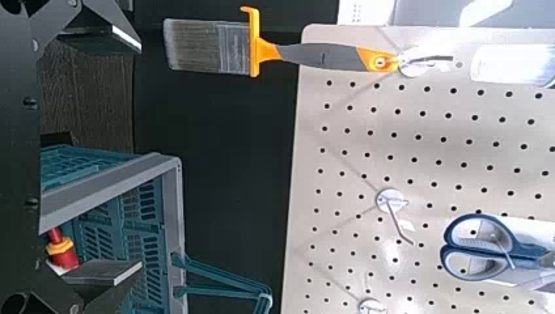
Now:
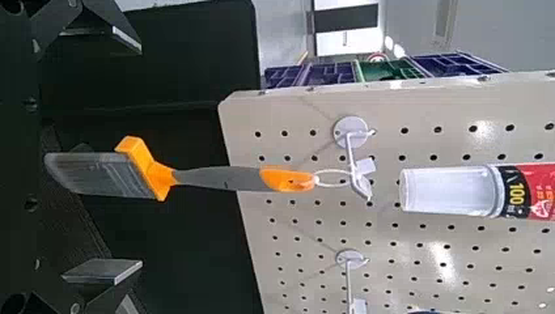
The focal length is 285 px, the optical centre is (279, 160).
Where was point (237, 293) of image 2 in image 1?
[258, 250]
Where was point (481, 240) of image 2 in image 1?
[515, 184]
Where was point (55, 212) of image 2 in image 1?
[111, 119]
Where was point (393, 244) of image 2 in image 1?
[434, 184]
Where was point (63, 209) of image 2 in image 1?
[116, 121]
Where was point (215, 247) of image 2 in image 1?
[251, 188]
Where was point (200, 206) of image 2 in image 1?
[251, 137]
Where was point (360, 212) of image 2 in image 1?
[408, 146]
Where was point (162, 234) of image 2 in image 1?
[201, 169]
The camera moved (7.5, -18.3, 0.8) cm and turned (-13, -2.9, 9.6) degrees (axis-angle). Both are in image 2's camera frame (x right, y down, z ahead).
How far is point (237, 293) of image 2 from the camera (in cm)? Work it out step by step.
Same point in image 1: (258, 250)
Lens distortion: small
Without the rotation = (258, 250) rotated by (13, 2.9, -9.6) degrees = (282, 184)
Parallax in y = 184 − 293 = -109 px
Pixels from centre = 184 − 160 = 24 px
Depth = (focal length × move down − pixels from centre × move ahead) ÷ parallax = (285 × (-18.3) − 24 × 0.8) ÷ (-109) = (-5215.5 − 19.2) ÷ (-109) = -5234.7 ÷ (-109) = 48.0 cm
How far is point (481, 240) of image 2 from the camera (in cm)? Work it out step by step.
Same point in image 1: (515, 184)
Lens distortion: small
Without the rotation = (515, 184) rotated by (13, 2.9, -9.6) degrees = (542, 75)
Parallax in y = 75 − 240 = -165 px
Pixels from centre = 75 − 160 = -85 px
Depth = (focal length × move down − pixels from centre × move ahead) ÷ parallax = (285 × (-18.3) − (-85) × 0.8) ÷ (-165) = (-5215.5 − (-68)) ÷ (-165) = -5147.5 ÷ (-165) = 31.2 cm
